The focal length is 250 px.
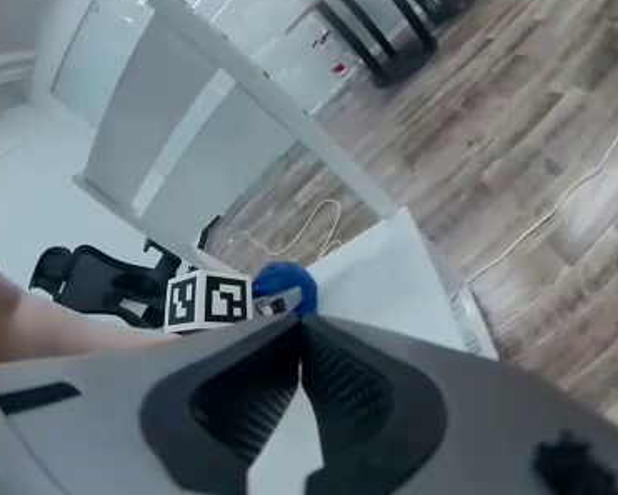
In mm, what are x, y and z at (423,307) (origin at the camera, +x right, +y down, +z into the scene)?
(131, 72, 281)

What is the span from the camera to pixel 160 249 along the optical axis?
1.611 m

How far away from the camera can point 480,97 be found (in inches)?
32.45

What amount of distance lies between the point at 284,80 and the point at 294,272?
2168mm

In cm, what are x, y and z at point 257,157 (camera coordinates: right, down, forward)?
(-6.7, -11.5, 30.6)

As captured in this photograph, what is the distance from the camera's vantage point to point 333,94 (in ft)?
6.829

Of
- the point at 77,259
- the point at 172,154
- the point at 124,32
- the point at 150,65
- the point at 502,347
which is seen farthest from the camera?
the point at 172,154

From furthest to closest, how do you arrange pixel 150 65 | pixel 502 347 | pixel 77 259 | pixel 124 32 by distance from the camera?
pixel 124 32 → pixel 77 259 → pixel 502 347 → pixel 150 65

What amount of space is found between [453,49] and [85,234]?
2.980 metres

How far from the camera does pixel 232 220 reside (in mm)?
2436

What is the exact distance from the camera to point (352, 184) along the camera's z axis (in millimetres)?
332

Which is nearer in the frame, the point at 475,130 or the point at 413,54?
the point at 475,130

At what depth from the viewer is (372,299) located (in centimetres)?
34.0

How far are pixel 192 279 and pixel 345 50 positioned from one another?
2.406 meters

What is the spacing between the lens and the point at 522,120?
0.652 meters

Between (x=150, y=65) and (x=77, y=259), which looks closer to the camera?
(x=150, y=65)

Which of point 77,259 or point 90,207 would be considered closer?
point 77,259

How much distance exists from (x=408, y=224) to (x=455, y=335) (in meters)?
0.162

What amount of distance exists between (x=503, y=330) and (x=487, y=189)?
434 millimetres

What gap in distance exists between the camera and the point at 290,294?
376mm

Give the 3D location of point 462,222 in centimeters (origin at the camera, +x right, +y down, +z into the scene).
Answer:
(48.2, -6.3, 72.4)

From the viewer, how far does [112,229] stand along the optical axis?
1.886m

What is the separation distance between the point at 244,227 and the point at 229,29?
5.663 ft
